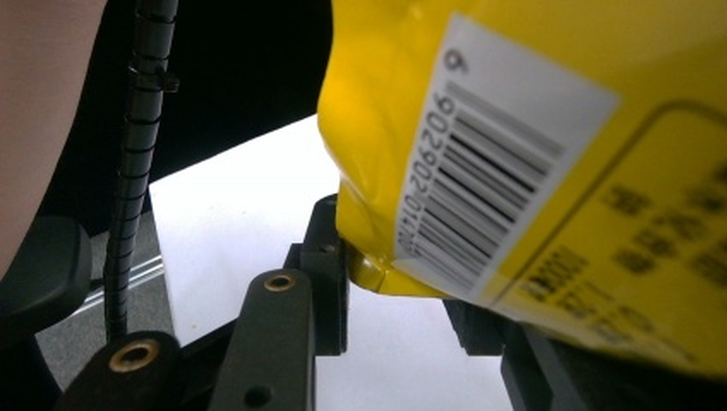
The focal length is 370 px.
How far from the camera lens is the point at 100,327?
3.410 feet

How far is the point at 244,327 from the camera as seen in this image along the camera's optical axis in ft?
0.206

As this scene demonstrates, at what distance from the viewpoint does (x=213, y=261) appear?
268 millimetres

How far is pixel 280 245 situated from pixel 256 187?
2.82 inches

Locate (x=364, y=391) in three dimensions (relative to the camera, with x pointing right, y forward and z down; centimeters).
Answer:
(0.1, 19.3, 9.7)

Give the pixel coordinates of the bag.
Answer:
[530,129]

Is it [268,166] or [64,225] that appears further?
[268,166]

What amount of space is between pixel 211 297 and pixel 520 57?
0.248m

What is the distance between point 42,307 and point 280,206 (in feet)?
0.506

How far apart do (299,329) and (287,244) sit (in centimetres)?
21.1

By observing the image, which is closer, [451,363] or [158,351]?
[158,351]

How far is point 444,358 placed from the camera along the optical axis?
19.8 centimetres

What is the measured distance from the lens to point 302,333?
2.42 inches

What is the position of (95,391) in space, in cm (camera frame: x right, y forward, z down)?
(-3.8, 5.3, 2.7)

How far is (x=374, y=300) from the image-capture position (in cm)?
22.8

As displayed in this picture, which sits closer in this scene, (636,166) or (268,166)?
(636,166)

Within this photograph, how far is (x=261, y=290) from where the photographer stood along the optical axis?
0.072m

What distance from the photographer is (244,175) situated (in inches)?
12.93
